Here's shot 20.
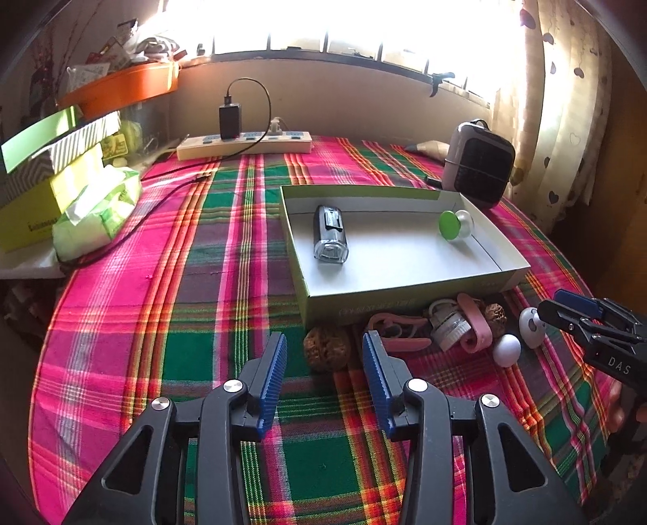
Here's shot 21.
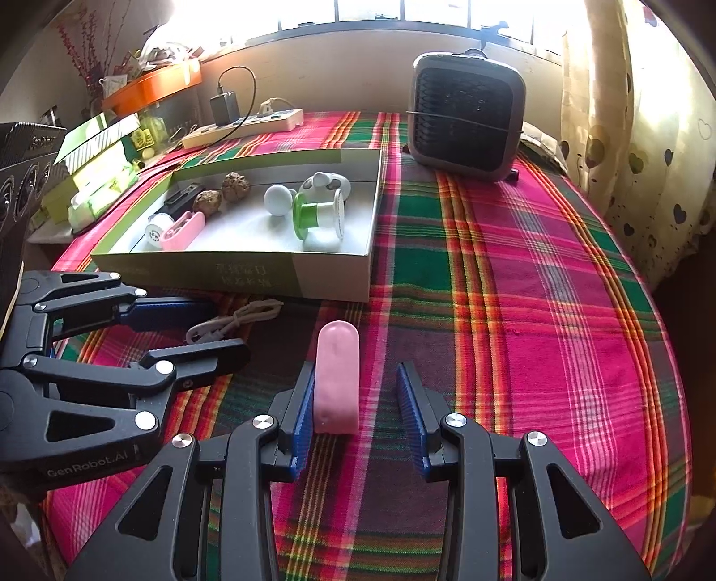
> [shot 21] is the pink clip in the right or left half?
left
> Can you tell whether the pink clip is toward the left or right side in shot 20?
right
